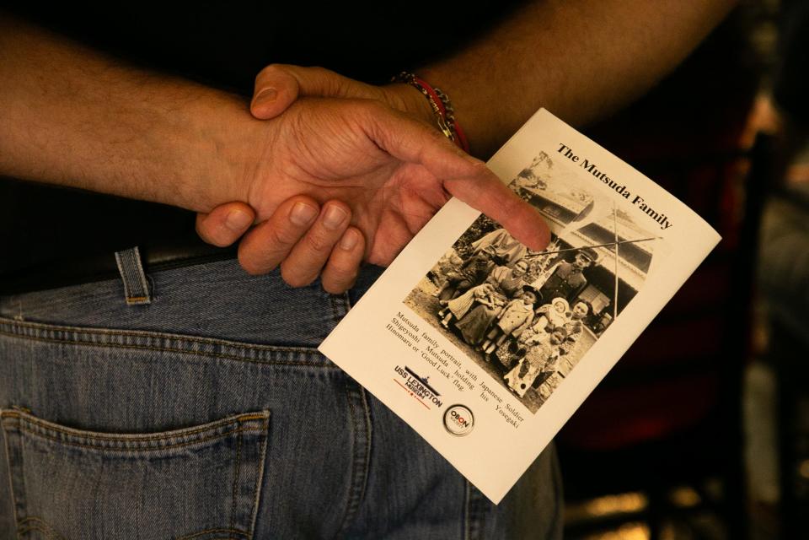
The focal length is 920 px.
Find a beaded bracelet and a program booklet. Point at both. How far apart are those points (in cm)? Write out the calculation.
Beaded bracelet: at (437, 108), depth ≈ 61.9 cm
Program booklet: at (518, 305), depth ≈ 57.7 cm
Gap in the image plane ≈ 14.1 cm
Depth gap = 61.9 - 57.7 = 4.2 cm
Distance = √(gap in the image plane² + depth gap²) = √(14.1² + 4.2²) = 14.7 cm
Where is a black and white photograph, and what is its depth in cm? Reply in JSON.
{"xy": [541, 286], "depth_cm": 57.8}
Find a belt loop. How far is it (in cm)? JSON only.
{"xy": [133, 277], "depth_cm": 56.4}
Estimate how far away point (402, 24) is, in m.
0.61
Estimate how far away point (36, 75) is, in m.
0.54
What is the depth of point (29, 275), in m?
0.58
